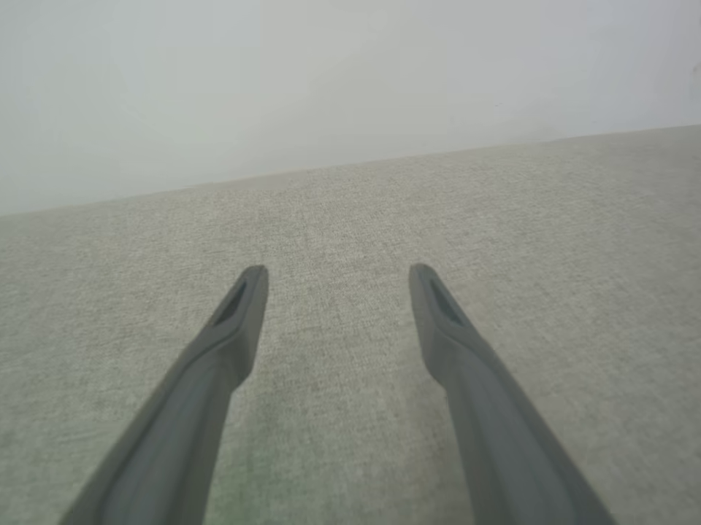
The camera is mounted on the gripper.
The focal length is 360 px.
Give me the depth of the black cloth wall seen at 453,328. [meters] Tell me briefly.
I can't see the black cloth wall here.
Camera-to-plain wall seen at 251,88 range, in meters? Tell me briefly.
Depth: 0.427 m.
